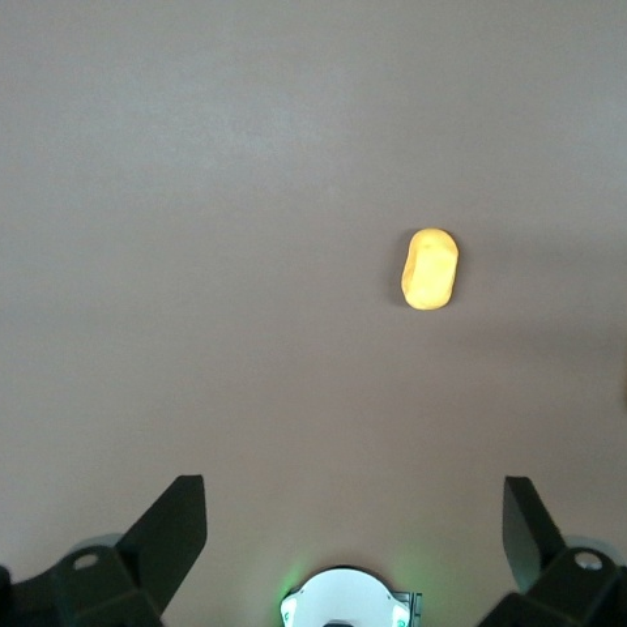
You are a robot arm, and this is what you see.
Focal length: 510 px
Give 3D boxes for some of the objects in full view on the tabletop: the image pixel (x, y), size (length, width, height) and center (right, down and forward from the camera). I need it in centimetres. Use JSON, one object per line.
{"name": "yellow soap bar", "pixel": [430, 268], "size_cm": [8.8, 5.5, 4.0], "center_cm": [13.1, -5.2, 56.4]}

